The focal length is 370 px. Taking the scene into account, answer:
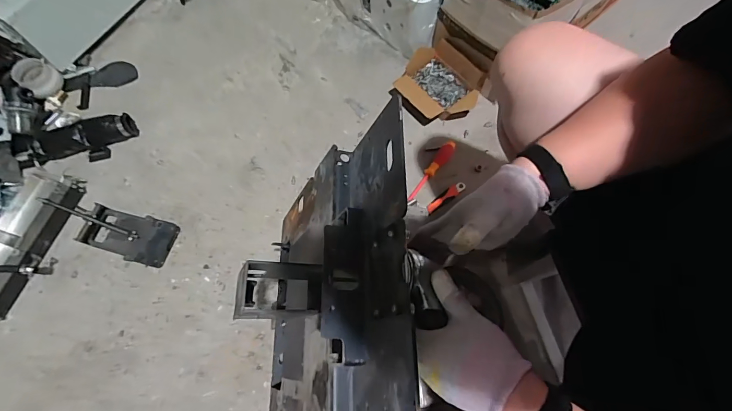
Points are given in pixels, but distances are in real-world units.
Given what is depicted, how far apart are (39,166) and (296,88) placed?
2.311 feet

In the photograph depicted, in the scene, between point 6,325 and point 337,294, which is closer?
point 337,294

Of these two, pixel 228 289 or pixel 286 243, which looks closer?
pixel 286 243

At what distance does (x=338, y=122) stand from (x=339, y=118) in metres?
0.017

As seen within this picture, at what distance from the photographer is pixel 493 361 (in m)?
0.331

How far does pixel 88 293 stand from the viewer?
86.8 centimetres

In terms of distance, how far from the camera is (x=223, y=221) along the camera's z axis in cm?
92.8

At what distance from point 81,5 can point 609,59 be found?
1285 millimetres

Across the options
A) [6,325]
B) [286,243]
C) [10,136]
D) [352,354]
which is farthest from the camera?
[10,136]

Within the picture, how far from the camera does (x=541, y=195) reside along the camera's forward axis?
399 mm

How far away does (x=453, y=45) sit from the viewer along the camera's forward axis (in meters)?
0.973

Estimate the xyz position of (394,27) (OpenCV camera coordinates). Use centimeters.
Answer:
(8.1, -49.9, 103.6)

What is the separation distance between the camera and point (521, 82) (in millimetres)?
493

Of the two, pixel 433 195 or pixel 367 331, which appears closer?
pixel 367 331

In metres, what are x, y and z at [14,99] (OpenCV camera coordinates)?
(-0.893, -0.269, 0.938)

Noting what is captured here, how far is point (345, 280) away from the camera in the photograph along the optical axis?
429mm

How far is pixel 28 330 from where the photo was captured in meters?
0.832

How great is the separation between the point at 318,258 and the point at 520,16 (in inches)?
26.61

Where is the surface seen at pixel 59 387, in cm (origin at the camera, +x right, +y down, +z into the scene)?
(-65.8, 39.0, 79.1)

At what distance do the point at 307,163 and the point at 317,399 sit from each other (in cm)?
63.1

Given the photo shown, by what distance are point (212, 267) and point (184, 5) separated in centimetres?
85.5

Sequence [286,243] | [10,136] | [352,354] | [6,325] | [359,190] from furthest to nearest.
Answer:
[10,136] > [6,325] > [286,243] > [359,190] > [352,354]

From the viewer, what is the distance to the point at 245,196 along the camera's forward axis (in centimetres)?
95.3
